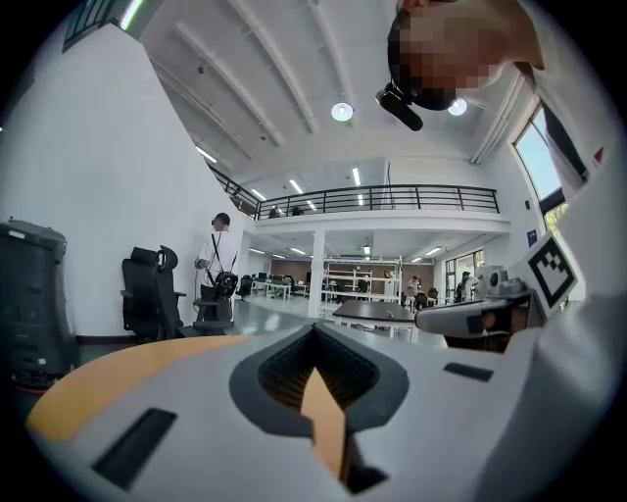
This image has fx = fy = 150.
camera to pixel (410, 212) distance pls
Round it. Roughly 3.5 metres
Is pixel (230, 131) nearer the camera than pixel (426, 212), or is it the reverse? Pixel (426, 212)
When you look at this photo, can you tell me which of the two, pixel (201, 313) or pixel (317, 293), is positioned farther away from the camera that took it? Pixel (317, 293)
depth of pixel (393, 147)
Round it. Roughly 4.3 metres
